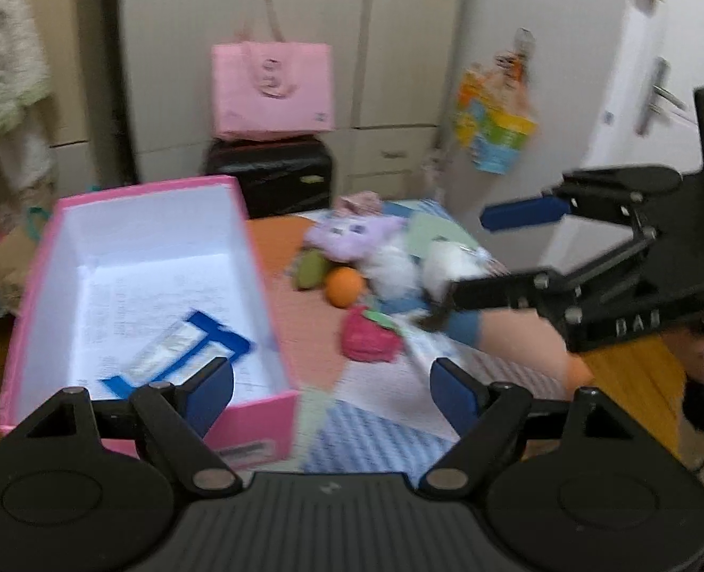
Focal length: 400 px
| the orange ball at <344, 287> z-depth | 42.4 cm. |
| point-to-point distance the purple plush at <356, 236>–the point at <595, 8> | 83.5 cm. |
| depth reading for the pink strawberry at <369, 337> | 37.9 cm. |
